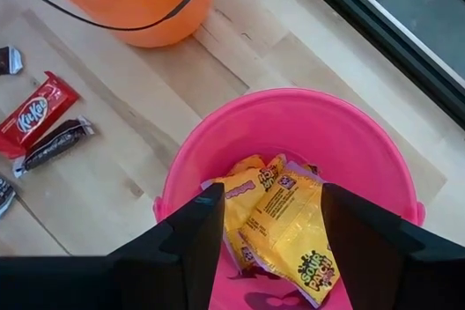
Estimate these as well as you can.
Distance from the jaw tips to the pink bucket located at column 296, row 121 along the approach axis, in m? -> The forward distance from the fingertips along the tool axis to the pink bucket located at column 296, row 121 is 0.099 m.
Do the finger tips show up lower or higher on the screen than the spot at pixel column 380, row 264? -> The finger tips are higher in the image.
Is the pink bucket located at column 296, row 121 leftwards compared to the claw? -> no
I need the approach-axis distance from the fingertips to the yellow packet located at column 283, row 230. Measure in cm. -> Along the gripper's pointing direction, the yellow packet located at column 283, row 230 lies ahead of the fingertips by 7.9 cm.
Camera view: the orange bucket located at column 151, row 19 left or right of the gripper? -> To center on the orange bucket located at column 151, row 19, the arm must translate left.
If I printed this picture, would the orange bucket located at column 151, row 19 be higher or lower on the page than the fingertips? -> The orange bucket located at column 151, row 19 is higher in the picture.
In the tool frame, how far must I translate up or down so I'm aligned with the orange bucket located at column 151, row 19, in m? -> The up/down move of the end effector in its own frame that lines it up with the orange bucket located at column 151, row 19 is 0.071 m up.
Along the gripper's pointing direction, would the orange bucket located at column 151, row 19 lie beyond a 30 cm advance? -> no
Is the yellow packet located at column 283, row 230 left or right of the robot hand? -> From the hand's current position, the yellow packet located at column 283, row 230 is to the right.
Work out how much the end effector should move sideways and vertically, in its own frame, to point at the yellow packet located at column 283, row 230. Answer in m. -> The in-plane displacement from the gripper axis to the yellow packet located at column 283, row 230 amounts to 0.011 m to the right and 0.072 m down.
